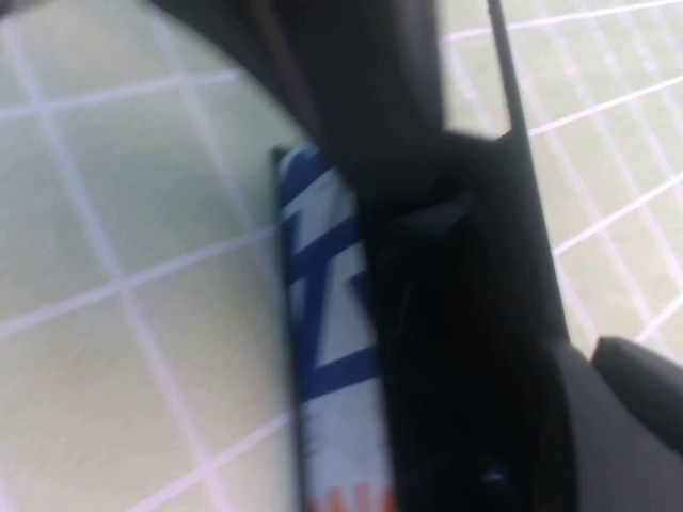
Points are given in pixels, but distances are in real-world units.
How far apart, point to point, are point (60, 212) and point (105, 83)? 3.9 centimetres
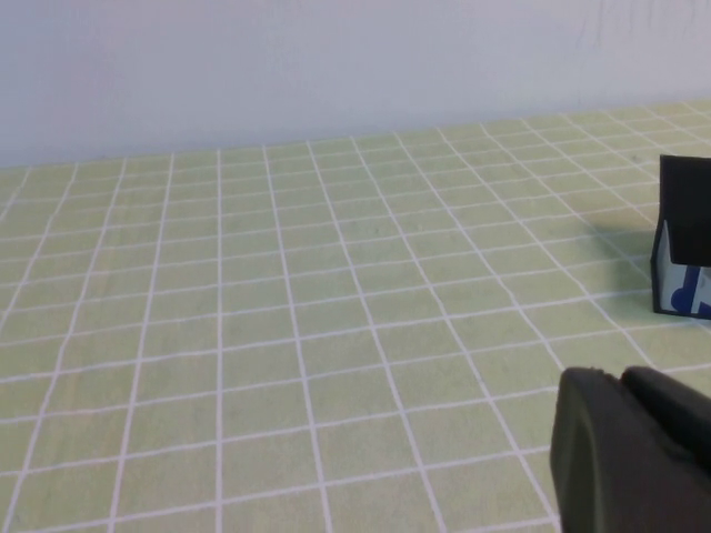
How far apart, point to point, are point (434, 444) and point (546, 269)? 19.9 centimetres
